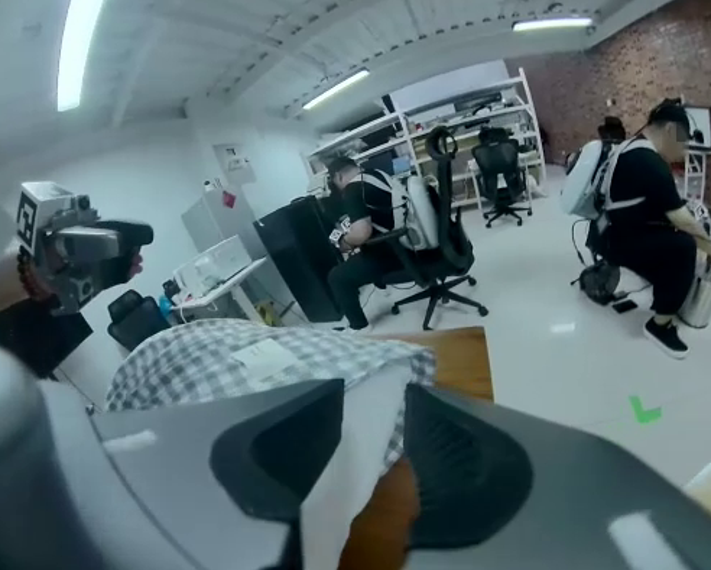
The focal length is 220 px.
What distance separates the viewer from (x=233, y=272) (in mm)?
1503

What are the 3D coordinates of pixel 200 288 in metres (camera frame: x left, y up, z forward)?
(1.070, -0.038, 1.390)

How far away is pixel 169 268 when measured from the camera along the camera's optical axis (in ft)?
6.197

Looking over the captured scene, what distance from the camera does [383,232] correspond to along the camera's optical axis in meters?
1.195

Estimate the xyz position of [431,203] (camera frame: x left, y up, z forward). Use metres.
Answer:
(-0.391, 0.424, 1.064)

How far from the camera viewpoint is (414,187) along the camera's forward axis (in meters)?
1.061

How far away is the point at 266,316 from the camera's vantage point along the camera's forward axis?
178.1 cm

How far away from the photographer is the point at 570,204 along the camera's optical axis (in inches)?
29.34

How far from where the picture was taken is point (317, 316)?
6.324ft

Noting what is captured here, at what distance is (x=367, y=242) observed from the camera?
1.177 meters

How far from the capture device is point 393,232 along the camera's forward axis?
3.603 ft

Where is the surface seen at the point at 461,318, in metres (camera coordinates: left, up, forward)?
(-0.660, -0.220, 1.294)
